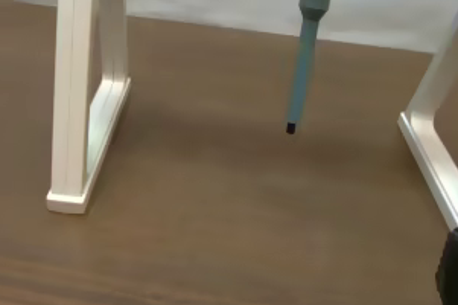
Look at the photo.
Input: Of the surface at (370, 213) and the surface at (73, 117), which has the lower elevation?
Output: the surface at (370, 213)
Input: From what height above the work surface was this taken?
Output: 10.0 inches
